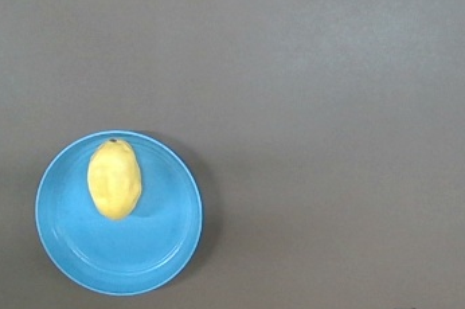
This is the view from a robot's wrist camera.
Which is longer, physically speaking: the yellow potato seen at (114, 182) or the light-blue plate seen at (129, 255)? the light-blue plate
Relative to where the yellow potato seen at (114, 182) is in the frame, is the light-blue plate seen at (129, 255) up or down? down
